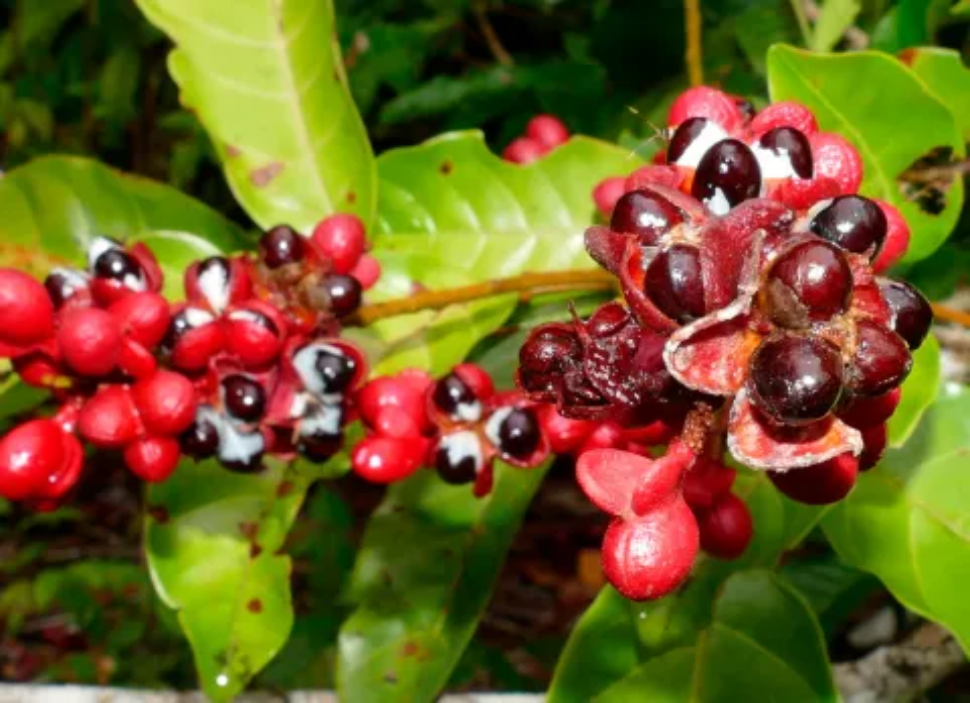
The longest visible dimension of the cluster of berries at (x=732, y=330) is 49 millimeters.
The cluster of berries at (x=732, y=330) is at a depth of 163 millimeters.
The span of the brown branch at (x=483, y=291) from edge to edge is 2 millimeters.
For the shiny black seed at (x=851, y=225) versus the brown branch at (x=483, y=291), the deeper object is the brown branch.
